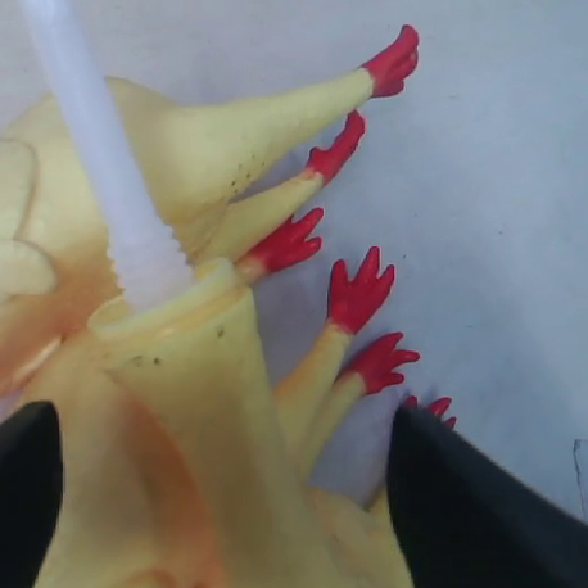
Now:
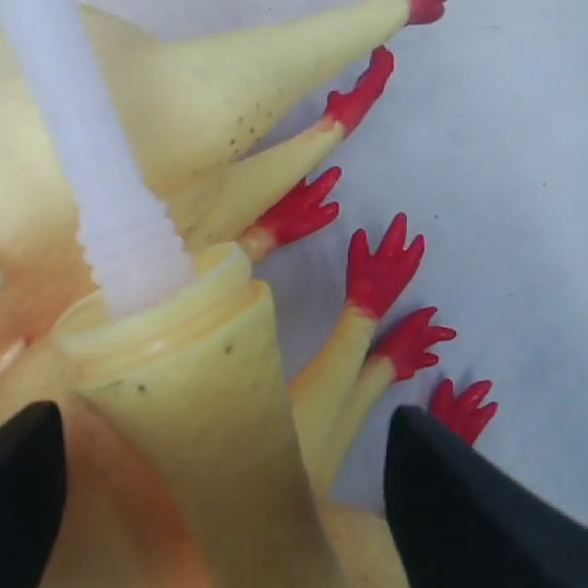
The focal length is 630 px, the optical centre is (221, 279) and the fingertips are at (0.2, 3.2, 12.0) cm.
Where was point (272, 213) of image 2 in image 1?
[263, 245]
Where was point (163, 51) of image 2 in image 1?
[180, 115]
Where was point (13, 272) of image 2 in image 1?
[65, 276]
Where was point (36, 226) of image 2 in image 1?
[84, 242]
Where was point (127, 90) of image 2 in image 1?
[152, 143]
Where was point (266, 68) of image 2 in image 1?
[260, 127]
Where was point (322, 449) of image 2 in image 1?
[301, 447]
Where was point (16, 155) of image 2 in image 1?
[71, 189]
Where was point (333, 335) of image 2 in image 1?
[312, 350]
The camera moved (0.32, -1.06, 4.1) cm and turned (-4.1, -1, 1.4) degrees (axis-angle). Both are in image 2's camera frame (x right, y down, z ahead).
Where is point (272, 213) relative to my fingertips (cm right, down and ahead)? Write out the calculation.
Same point in image 1: (263, 245)
Lens distortion: small
Without the rotation = (263, 245) rotated by (4.1, 1, -1.4) degrees = (273, 198)
Parallax in y = 198 - 213 = -15 px
Pixels from centre = 198 - 279 = -81 px
Depth = (focal length * move down - pixels from centre * move ahead) / parallax = (630 * (-1.06) - (-81) * 4.1) / (-15) = (-667.8 - (-332.1)) / (-15) = -335.7 / (-15) = 22.4 cm
Right of the camera = (x - centre x) * depth / focal length = (272 - 221) * 22.4 / 630 = 1.8 cm
Down from the camera = (y - centre y) * depth / focal length = (213 - 279) * 22.4 / 630 = -2.3 cm
From the fingertips = (right, down, depth) - fingertips = (1.8, -2.3, 22.4) - (0.2, 3.2, 12.0) = (1.6, -5.5, 10.4) cm
Between the fingers? no
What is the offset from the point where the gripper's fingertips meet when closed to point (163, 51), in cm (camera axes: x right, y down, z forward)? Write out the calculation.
Same point in image 1: (180, 115)
Lens distortion: small
Without the rotation = (180, 115) rotated by (4.1, 1, -1.4) degrees = (186, 67)
Parallax in x = 186 - 163 = 23 px
Pixels from centre = 186 - 221 = -35 px
Depth = (focal length * move right - pixels from centre * move ahead) / parallax = (630 * 0.32 - (-35) * 4.1) / 23 = (201.6 - (-143.5)) / 23 = 345.1 / 23 = 15.0 cm
Right of the camera = (x - centre x) * depth / focal length = (163 - 221) * 15.0 / 630 = -1.4 cm
Down from the camera = (y - centre y) * depth / focal length = (51 - 279) * 15.0 / 630 = -5.4 cm
From the fingertips = (right, down, depth) - fingertips = (-1.4, -5.4, 15.0) - (0.2, 3.2, 12.0) = (-1.6, -8.6, 3.0) cm
Between the fingers? no
